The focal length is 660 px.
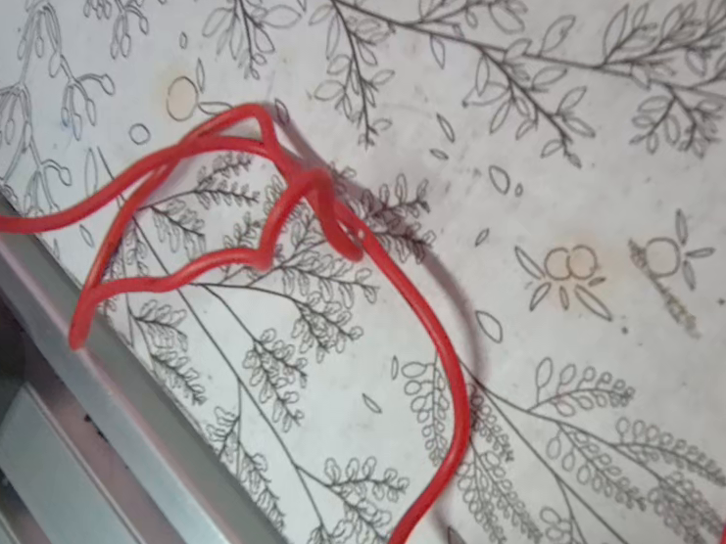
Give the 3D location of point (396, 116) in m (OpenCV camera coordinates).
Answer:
(0.007, -0.026, 0.127)

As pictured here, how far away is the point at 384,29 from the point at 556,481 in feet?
0.27

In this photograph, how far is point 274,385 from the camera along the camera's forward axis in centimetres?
13.5

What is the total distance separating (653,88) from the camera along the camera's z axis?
101mm

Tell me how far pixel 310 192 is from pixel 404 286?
2.9 cm

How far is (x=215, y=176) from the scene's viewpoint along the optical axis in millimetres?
149

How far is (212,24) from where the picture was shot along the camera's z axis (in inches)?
6.06

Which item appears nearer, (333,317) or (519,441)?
(519,441)

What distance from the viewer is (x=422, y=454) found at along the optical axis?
0.12 metres

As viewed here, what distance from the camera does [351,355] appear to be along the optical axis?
12.6 cm

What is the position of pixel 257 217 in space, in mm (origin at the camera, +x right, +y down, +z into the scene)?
(-20, -10, 142)

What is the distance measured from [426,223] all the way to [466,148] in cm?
1.4

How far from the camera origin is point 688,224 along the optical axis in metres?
0.10

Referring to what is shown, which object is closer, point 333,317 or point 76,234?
point 333,317

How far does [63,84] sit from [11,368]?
65 mm

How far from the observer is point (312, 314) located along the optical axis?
0.13 metres

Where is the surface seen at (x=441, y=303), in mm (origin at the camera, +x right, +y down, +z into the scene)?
(15, 6, 117)

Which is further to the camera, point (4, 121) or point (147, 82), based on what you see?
point (4, 121)

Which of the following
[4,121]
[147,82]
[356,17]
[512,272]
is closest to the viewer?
[512,272]

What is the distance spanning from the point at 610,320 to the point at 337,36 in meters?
0.07

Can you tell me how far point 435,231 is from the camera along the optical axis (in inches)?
4.70

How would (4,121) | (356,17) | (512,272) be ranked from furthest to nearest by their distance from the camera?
(4,121) → (356,17) → (512,272)

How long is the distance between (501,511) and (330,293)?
5.1 centimetres
